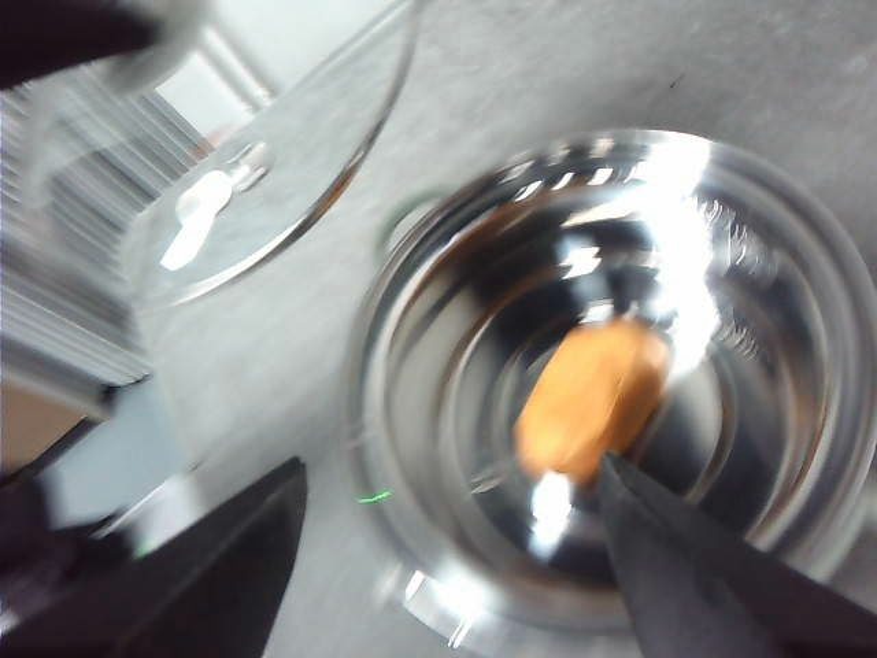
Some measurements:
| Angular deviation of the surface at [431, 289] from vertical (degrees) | 19 |
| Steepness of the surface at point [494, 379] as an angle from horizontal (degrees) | 28 |
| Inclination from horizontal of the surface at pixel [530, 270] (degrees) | 73 |
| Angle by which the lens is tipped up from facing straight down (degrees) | 35 |
